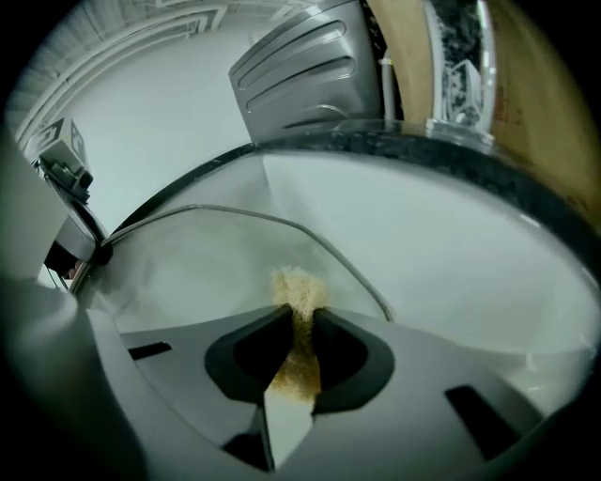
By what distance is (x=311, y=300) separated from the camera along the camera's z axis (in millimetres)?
104

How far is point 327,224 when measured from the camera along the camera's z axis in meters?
0.139

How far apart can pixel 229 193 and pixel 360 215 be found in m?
0.169

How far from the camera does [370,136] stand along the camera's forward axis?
2.40 inches

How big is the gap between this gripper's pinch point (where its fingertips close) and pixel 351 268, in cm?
6.6

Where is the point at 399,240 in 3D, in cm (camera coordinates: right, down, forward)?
(6.5, 0.2, 8.4)

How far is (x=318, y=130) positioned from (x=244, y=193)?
0.457 feet

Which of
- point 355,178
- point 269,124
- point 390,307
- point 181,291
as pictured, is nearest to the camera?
point 355,178

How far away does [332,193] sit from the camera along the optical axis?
0.115m

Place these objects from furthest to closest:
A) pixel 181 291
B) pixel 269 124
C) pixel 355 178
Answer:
pixel 269 124
pixel 181 291
pixel 355 178

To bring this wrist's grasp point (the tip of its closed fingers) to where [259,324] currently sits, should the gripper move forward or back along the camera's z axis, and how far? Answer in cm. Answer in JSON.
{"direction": "back", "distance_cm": 3.4}

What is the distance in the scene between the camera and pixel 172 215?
14.5cm

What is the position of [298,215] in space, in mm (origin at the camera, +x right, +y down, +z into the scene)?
(-5, -28, 175)

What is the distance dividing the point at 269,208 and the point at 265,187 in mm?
31

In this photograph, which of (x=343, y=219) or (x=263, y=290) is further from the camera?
(x=263, y=290)

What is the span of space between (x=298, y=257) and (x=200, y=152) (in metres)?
0.529

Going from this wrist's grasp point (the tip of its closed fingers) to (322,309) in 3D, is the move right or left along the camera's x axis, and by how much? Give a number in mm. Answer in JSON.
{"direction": "right", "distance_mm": 22}

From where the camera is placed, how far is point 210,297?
0.482ft

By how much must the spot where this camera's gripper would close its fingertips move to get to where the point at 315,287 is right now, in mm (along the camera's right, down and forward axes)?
(17, -14, 3)

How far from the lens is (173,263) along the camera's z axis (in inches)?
5.77

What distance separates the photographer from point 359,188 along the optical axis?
0.305ft

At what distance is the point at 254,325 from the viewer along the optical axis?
0.230 feet

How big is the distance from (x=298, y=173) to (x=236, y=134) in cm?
52.3

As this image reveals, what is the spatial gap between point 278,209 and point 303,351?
0.589 ft

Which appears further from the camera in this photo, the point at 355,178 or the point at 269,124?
the point at 269,124

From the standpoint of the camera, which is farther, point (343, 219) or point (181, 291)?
point (181, 291)

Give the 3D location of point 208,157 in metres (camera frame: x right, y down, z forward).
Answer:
(-0.340, -0.292, 0.417)
